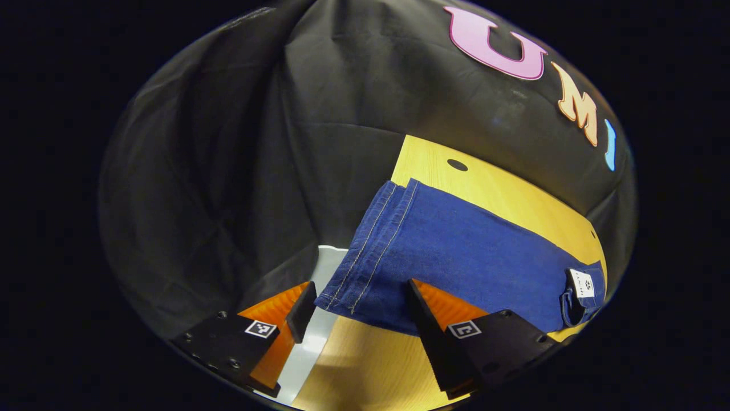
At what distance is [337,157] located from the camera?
22.02 inches

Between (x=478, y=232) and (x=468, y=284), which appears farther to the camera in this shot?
(x=478, y=232)

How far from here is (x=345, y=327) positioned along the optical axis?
0.354 ft

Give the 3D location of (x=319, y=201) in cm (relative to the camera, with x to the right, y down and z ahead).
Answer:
(-16.7, -3.4, 65.0)

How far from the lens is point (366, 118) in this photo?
481 mm

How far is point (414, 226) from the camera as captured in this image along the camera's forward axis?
7.69 inches

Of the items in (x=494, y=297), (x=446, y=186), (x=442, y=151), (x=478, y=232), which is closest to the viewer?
(x=494, y=297)

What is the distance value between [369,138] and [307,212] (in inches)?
14.00

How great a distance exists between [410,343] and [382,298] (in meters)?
0.049

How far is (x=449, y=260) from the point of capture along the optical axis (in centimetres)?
16.5

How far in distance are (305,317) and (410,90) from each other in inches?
21.71

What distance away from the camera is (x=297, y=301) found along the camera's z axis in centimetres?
9.7

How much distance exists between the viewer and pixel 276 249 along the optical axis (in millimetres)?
494

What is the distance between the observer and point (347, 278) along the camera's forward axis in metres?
0.136

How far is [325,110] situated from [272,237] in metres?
0.455

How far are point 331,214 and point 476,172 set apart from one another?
52.4 centimetres

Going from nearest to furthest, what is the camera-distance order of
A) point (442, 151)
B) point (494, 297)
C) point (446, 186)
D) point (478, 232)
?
1. point (494, 297)
2. point (478, 232)
3. point (446, 186)
4. point (442, 151)

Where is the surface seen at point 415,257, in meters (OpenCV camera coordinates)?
(0.048, 0.051, 0.163)

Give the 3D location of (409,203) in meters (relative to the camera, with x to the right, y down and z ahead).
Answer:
(0.056, -0.010, 0.227)

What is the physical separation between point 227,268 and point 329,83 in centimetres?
64.0

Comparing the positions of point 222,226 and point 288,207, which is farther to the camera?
point 288,207

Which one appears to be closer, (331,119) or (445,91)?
(445,91)

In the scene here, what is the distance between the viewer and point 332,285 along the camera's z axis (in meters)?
0.130
